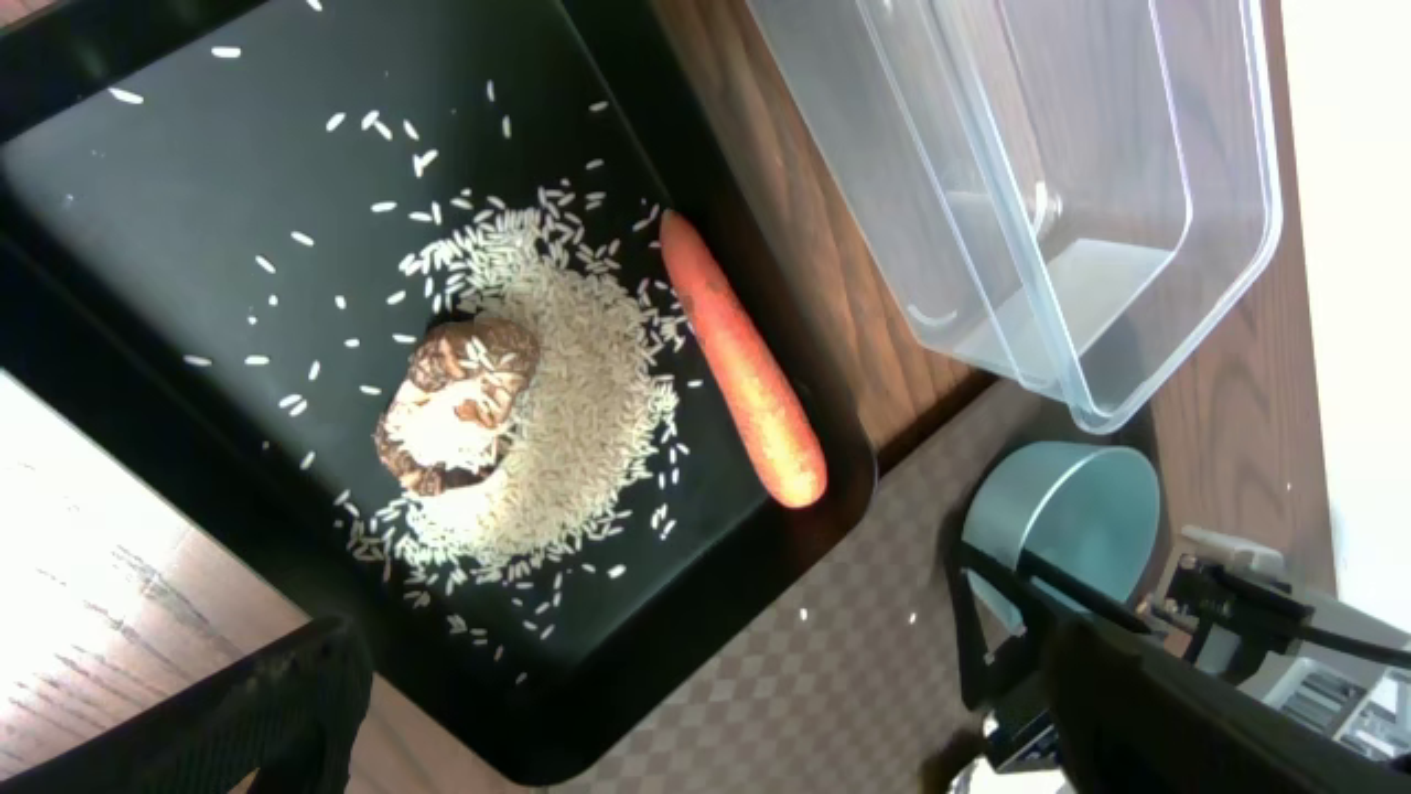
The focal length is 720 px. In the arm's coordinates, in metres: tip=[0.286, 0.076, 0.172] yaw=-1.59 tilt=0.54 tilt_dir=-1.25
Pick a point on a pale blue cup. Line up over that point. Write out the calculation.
Pale blue cup: at (1099, 532)
Spot straight below the gripper: (464, 378)
Offset right in the image ≈ 0.359 m
Offset up in the image ≈ -0.138 m
Image right, in the arm's axes = (cos(yaw), sin(yaw)) = (cos(-1.59), sin(-1.59)) = (-0.019, -1.000)
Image up, in the arm's axes = (-sin(yaw), cos(yaw)) = (1.000, -0.019)
Move = offset right × image right + offset up × image up = 0.359 × (-0.019, -1.000) + (-0.138) × (1.000, -0.019) = (-0.145, -0.356) m
New position = tip + move = (0.286, 0.076) + (-0.145, -0.356) = (0.141, -0.280) m
Length of the move = √((-0.145)² + (-0.356)²) = 0.384 m
Lined up to begin with (within 0.02 m)? 0.384 ≥ 0.02, so no
